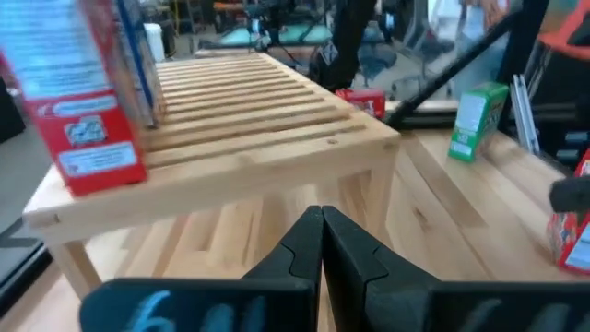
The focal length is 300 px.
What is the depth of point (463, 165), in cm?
50.9
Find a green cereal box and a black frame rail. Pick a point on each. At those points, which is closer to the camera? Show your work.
Green cereal box: pixel (484, 98), depth ~ 45.7 cm
Black frame rail: pixel (521, 23), depth ~ 52.7 cm
Depths: 45.7 < 52.7
Answer: green cereal box
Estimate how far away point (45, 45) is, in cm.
13.4
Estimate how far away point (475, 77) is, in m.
0.611
